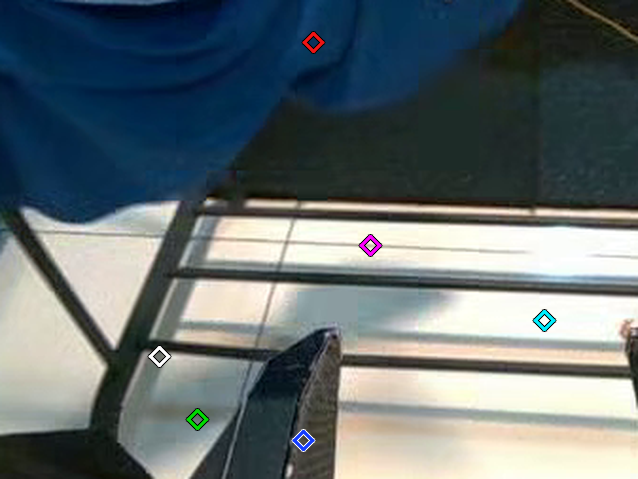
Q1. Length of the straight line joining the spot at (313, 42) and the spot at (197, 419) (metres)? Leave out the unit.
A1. 0.633

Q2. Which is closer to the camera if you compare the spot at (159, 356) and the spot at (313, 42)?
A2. spot at (313, 42)

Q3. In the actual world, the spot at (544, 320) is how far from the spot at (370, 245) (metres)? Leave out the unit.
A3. 0.280

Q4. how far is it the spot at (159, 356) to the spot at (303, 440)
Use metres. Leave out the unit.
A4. 0.986

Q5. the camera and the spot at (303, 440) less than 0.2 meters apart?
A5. yes

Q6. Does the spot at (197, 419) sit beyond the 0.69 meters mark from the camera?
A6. yes

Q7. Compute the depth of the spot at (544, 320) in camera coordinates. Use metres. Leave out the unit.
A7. 0.979

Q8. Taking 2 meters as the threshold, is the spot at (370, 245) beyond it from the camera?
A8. no

